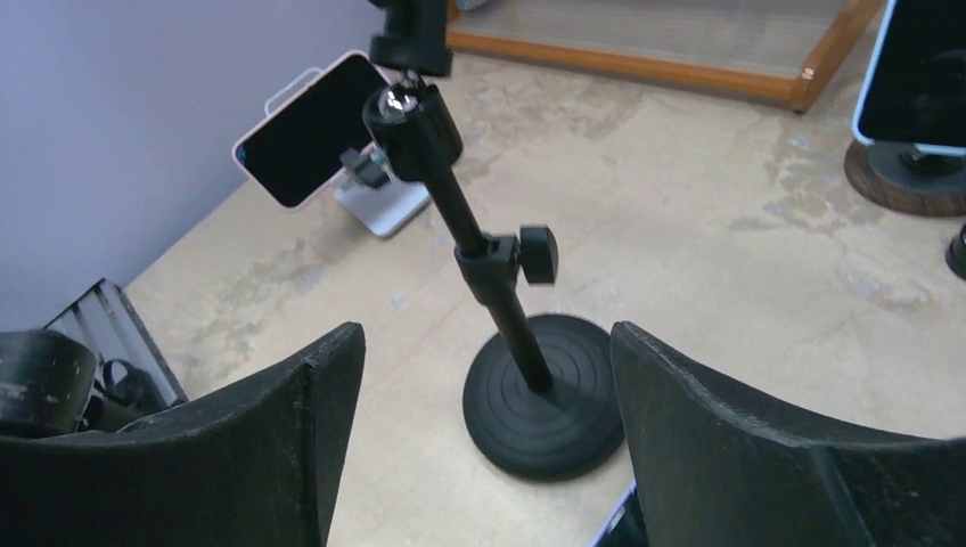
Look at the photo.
Prompt: What is the forward (approach-axis) distance from the jaw tips to the phone at (286, 153)? Answer in cm. Round it.
Response: Around 27 centimetres

Prompt: Tell me which way, left or right, the TCP should go for the phone at (286, 153).
Response: Left

